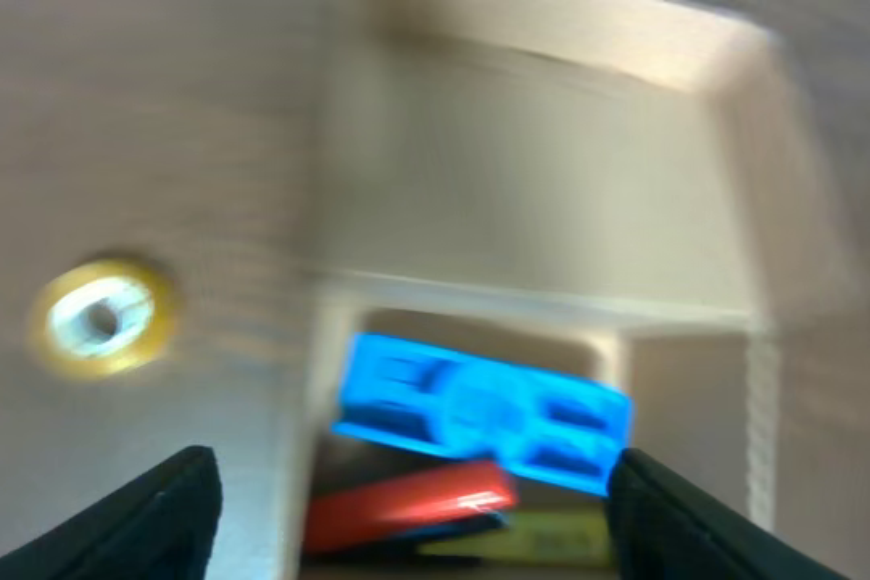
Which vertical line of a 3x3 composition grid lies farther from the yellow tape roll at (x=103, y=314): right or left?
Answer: right
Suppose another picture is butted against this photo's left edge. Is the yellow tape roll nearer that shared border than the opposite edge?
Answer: yes
